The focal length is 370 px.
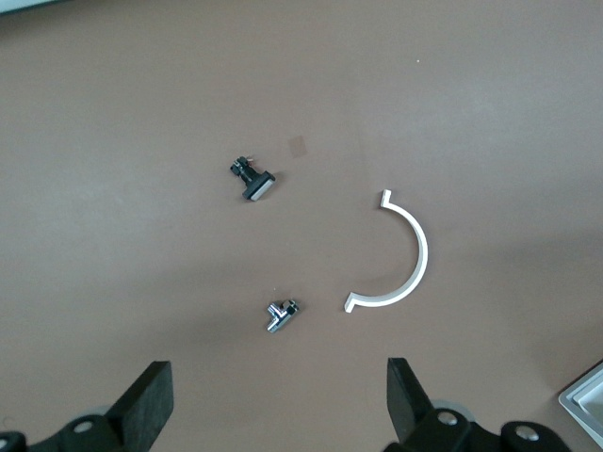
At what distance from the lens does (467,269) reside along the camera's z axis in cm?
55.4

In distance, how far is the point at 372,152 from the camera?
0.544 metres

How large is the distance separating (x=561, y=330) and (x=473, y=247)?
0.189 m

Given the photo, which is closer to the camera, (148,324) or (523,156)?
(523,156)

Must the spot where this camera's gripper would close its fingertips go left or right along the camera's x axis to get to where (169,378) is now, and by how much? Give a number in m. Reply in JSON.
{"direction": "left", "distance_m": 0.045}

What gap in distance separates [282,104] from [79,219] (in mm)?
371

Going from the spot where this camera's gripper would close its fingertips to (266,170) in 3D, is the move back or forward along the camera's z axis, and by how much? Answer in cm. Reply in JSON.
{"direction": "forward", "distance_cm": 37.1}

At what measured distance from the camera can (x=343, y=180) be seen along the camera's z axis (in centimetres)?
55.1

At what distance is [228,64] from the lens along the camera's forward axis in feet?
1.777

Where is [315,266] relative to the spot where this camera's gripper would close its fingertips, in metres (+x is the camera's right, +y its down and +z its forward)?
(0.027, -0.007, 0.403)

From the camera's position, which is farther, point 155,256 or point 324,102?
point 155,256

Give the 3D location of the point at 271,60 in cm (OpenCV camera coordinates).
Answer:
(-4.8, -25.1, 53.8)

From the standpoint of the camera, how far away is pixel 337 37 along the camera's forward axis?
0.529 metres

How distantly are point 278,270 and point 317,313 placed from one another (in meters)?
0.091

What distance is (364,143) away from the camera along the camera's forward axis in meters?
0.543

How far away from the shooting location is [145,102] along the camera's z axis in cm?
55.5

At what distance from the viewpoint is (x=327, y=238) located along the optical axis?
22.11 inches

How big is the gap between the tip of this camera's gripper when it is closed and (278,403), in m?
0.487

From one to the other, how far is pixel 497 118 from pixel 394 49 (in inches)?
7.09

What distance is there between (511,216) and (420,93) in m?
0.226

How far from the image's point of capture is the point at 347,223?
55.7 cm

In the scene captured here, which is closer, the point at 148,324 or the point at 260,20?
the point at 260,20

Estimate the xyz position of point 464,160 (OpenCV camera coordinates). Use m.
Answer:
(0.236, -0.103, 0.538)

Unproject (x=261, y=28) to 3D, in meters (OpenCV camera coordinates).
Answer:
(-0.063, -0.296, 0.534)

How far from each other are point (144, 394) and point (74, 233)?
0.560 m
